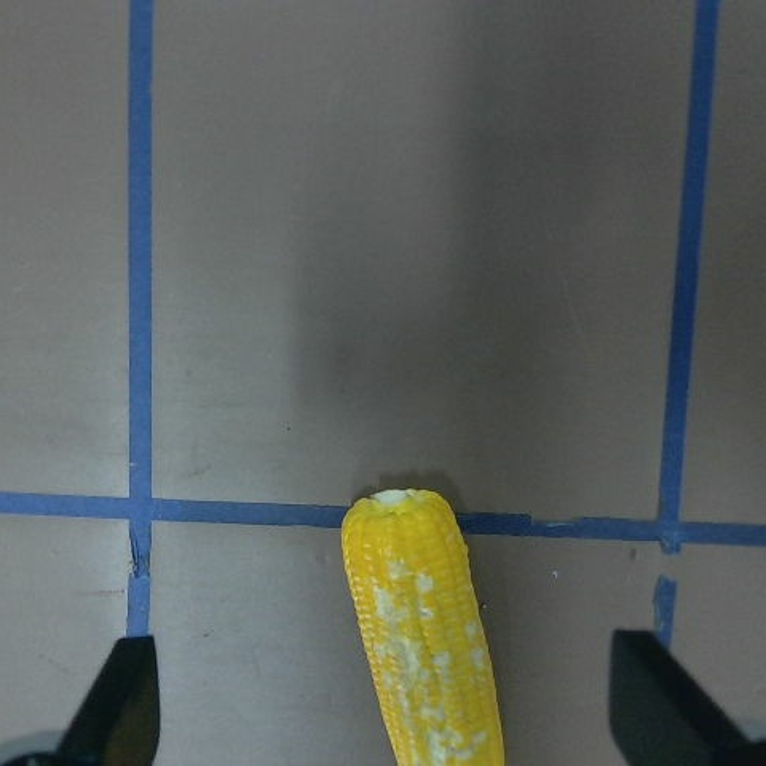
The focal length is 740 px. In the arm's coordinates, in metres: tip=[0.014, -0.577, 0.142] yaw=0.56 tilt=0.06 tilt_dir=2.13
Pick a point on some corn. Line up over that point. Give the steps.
Corn: at (406, 551)
Going straight down, the gripper lands at: (353, 504)
Gap right in the image ≈ 0.020 m
Gap up in the image ≈ -0.015 m
Image right, in the arm's axes = (cos(yaw), sin(yaw)) = (cos(0.56), sin(0.56)) = (0.847, 0.531)
Image up, in the arm's axes = (-sin(yaw), cos(yaw)) = (-0.531, 0.847)
Move = gap right × image right + gap up × image up = 0.020 × (0.847, 0.531) + (-0.015) × (-0.531, 0.847) = (0.025, -0.002) m
Target = tip + move = (0.014, -0.577) + (0.025, -0.002) = (0.039, -0.579) m
Distance to move = √(0.025² + (-0.002)²) = 0.025 m
Lined up before moving (within 0.02 m)? 0.025 ≥ 0.02, so no
